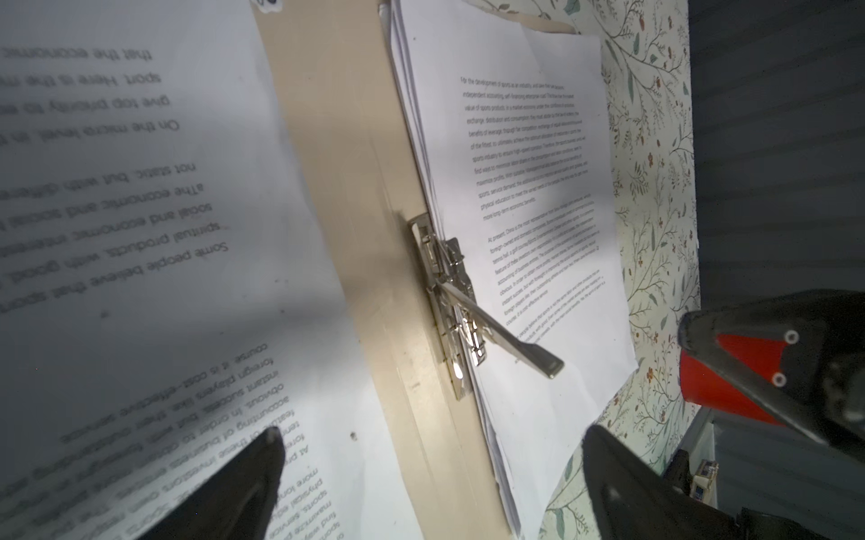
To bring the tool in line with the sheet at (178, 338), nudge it left.
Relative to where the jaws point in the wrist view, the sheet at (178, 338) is 0.025 m up.
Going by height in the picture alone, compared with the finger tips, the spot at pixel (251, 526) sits lower.
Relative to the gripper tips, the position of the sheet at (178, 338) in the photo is higher.
